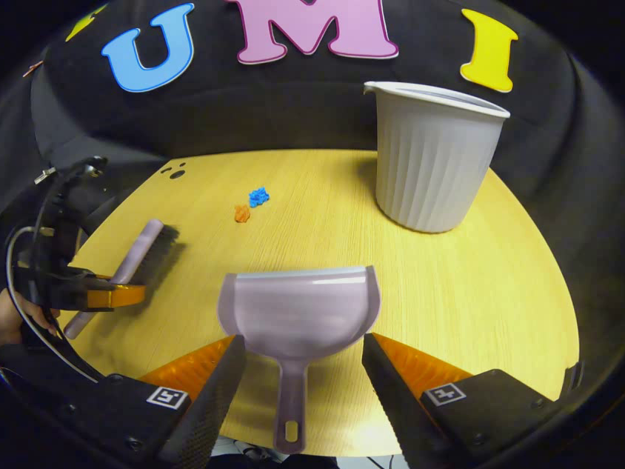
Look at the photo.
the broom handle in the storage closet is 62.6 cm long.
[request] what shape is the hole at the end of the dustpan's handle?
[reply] it's an elongated oval.
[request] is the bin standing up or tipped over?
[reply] the bin is standing upright.
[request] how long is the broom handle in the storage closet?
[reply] the broom handle in the storage closet is 62.6 cm long.
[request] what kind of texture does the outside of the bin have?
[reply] vertical ridges
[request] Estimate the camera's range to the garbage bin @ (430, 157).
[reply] approx. 26.8 centimeters
